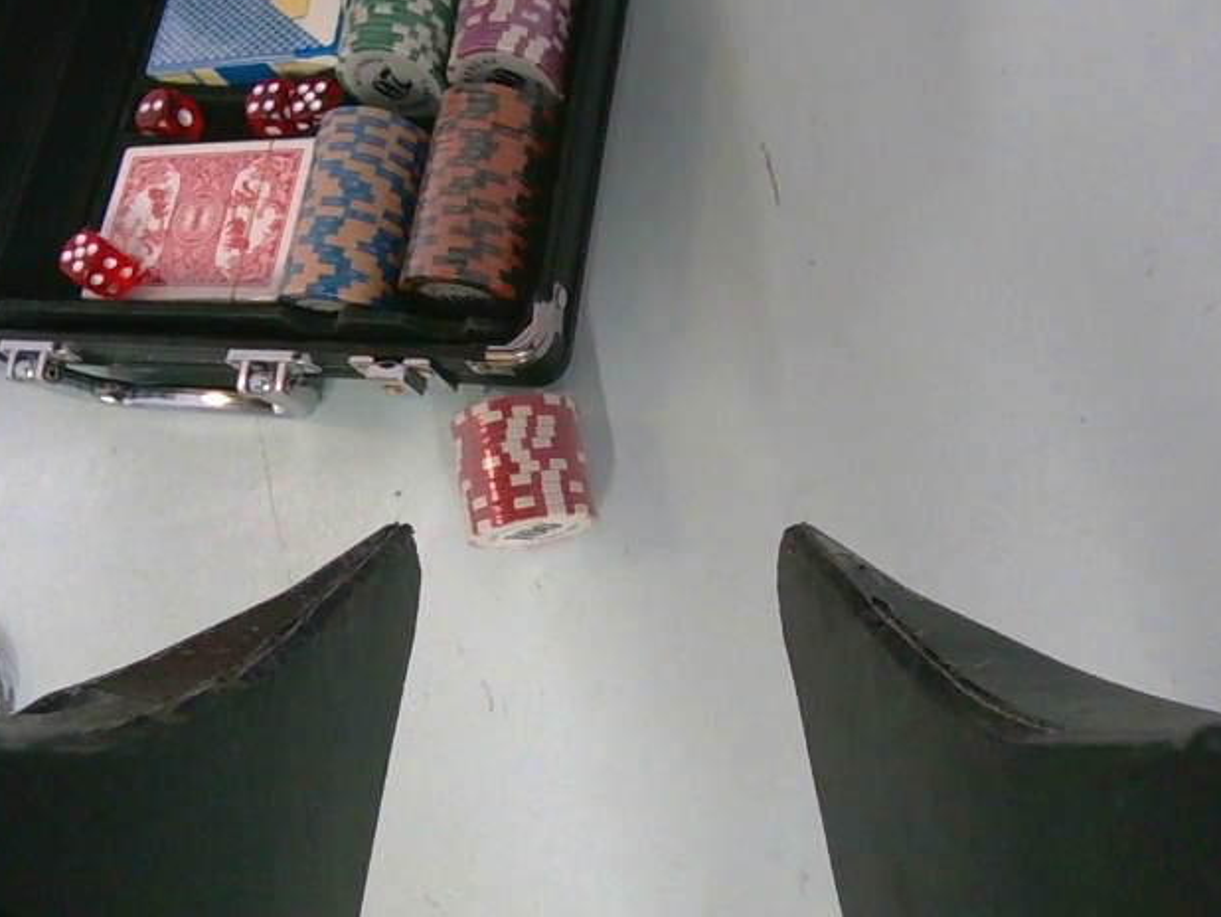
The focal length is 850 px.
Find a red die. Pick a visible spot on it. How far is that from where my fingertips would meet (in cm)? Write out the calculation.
Where the fingertips would meet: pixel (593, 546), depth ≈ 14.9 cm
Red die: pixel (168, 115), depth ≈ 33.2 cm
Ahead = object depth − fingertip depth = 33.2 − 14.9 = 18.3 cm
Right of the fingertips ≈ -16.8 cm
Down from the fingertips ≈ -14.7 cm
Straight-line distance = √(ahead² + right² + down²) = √(18.3² + (-16.8)² + (-14.7)²) = 28.9 cm
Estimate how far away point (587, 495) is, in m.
0.250
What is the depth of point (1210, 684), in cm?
21.5
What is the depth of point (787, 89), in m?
0.291
